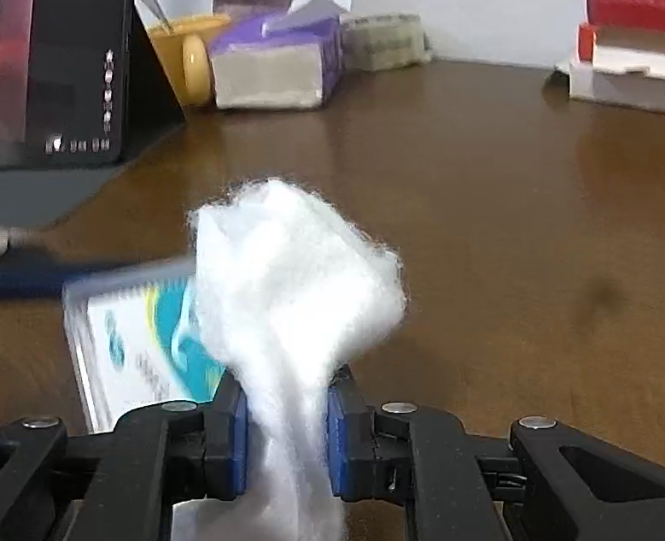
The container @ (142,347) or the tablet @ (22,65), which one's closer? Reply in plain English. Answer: Looking at the tablet @ (22,65) and the container @ (142,347), the camera sits closer to the container.
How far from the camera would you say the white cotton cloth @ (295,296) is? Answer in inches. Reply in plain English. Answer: In this image, the depth of the white cotton cloth @ (295,296) is roughly 5.0in.
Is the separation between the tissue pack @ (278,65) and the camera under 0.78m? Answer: yes
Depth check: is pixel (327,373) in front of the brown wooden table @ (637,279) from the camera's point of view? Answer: yes
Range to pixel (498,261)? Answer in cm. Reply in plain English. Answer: The range from the camera to pixel (498,261) is 29.4cm.
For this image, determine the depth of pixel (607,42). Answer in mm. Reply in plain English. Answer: The range from the camera to pixel (607,42) is 459mm.
